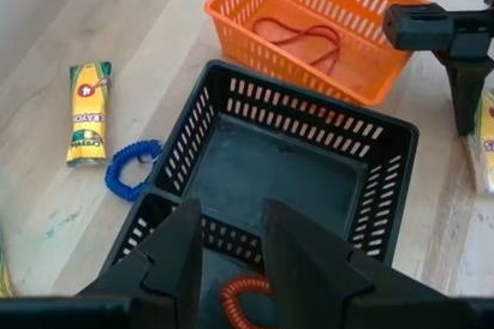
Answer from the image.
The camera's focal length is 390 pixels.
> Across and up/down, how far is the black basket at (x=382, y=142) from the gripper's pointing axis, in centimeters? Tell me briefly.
Move 12.7 cm right and 3.9 cm down.
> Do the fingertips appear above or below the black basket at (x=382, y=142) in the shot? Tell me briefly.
In the shot, the fingertips are below the black basket at (x=382, y=142).
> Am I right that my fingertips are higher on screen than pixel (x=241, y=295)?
Yes.
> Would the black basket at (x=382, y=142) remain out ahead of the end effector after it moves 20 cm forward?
No.
